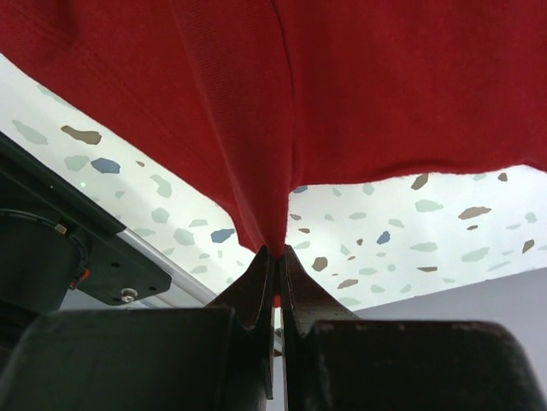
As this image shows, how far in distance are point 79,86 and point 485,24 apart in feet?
0.593

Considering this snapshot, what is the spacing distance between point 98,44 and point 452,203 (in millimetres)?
220

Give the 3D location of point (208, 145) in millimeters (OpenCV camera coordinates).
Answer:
(-39, -35, 182)

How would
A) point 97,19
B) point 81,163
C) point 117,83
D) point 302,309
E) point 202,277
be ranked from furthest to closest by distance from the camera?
point 202,277
point 81,163
point 117,83
point 97,19
point 302,309

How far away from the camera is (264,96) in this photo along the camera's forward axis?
143 mm

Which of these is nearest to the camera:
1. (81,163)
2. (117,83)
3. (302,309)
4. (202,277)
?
(302,309)

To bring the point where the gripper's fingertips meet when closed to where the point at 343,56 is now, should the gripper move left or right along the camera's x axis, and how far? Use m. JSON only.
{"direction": "right", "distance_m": 0.029}

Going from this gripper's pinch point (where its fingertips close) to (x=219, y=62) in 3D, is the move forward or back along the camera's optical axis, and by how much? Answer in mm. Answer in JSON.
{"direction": "back", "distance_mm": 19}

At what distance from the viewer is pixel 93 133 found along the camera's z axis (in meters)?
0.177

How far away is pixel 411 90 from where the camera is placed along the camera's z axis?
16.1cm

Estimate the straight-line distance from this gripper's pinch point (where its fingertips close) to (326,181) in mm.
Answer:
69

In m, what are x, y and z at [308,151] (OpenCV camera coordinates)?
(0.015, -0.032, 0.182)

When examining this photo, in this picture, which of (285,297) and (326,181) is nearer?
(285,297)

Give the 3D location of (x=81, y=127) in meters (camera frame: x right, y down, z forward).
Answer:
(-0.104, -0.044, 0.174)

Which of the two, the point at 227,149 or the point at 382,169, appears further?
the point at 382,169

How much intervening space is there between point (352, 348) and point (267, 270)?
0.077 m

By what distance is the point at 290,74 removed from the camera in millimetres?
147

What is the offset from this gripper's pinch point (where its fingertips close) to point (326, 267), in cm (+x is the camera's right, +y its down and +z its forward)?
(3.9, 2.9, 12.9)

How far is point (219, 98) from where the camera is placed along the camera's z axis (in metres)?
0.141

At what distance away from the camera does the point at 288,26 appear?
134 mm

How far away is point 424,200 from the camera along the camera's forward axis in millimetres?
222

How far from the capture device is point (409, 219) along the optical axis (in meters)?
0.236

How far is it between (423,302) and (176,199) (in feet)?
0.839

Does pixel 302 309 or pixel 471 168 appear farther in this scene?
pixel 471 168

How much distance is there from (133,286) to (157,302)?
4.2 cm

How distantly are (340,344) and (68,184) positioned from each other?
219 mm

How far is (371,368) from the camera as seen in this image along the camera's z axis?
0.030 meters
